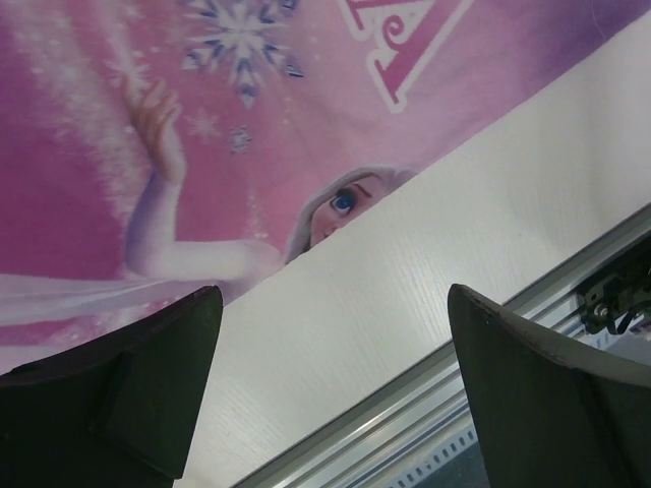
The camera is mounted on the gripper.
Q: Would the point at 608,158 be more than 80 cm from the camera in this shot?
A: no
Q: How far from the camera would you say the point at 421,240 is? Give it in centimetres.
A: 29 cm
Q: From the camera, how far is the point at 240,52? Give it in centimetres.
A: 19 cm
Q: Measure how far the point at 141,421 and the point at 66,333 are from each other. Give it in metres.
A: 0.17 m
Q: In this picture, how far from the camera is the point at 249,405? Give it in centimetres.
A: 30 cm
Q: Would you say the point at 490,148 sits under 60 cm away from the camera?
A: yes
